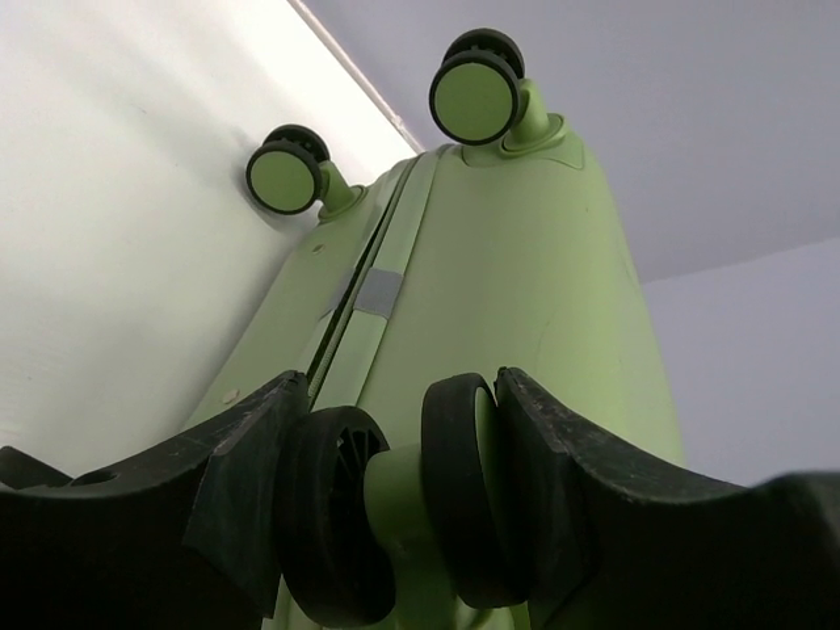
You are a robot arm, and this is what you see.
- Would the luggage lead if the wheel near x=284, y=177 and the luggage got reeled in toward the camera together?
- yes
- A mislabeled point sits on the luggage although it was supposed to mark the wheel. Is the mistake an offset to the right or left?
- right
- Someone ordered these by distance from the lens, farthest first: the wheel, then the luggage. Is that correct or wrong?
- correct
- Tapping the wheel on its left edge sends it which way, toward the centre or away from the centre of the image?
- toward the centre
